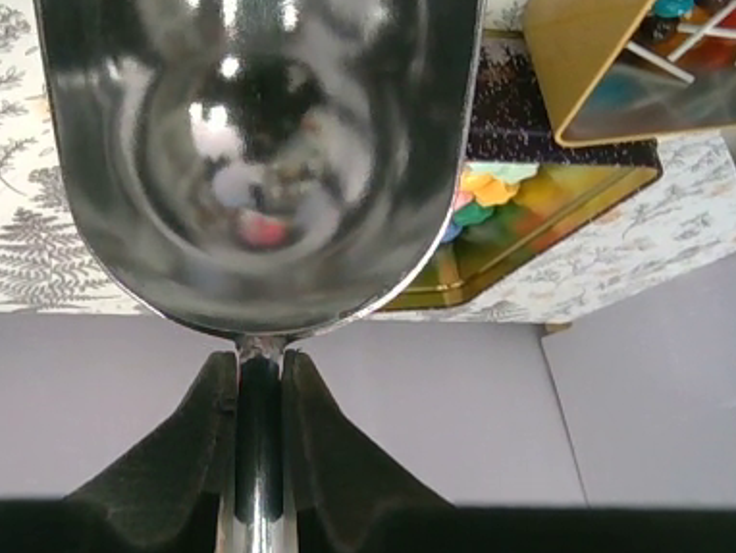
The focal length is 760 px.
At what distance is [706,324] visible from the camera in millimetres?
703

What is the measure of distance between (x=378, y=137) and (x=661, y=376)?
0.683m

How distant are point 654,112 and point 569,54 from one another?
0.180 feet

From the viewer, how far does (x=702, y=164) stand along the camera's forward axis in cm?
45.3

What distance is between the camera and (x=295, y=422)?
0.331 ft

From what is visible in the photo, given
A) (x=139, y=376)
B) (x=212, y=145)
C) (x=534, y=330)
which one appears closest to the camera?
(x=212, y=145)

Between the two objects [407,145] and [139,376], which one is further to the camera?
[139,376]

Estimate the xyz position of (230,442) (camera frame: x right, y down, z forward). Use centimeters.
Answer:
(-1.7, 2.1, 9.5)

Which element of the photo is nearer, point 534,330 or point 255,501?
point 255,501

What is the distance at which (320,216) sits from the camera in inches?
4.56

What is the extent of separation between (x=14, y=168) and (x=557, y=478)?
623 mm

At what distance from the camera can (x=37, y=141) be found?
0.296 m

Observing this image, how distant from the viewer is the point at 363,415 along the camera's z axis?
0.670 meters

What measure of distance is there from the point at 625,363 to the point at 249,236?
0.701 meters

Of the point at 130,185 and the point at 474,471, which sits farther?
the point at 474,471

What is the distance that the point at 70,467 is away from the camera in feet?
1.689

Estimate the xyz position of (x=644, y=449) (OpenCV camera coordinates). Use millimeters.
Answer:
(254, 161, 739)

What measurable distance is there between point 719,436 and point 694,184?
30.3 cm

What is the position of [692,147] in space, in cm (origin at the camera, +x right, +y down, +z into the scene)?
(17.2, -6.9, 42.7)

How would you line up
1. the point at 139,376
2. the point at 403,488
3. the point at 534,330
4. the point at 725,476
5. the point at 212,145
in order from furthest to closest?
the point at 534,330 > the point at 725,476 > the point at 139,376 > the point at 212,145 > the point at 403,488

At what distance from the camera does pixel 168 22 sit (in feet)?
0.312

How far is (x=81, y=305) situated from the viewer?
489 millimetres

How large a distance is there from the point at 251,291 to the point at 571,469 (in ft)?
2.404
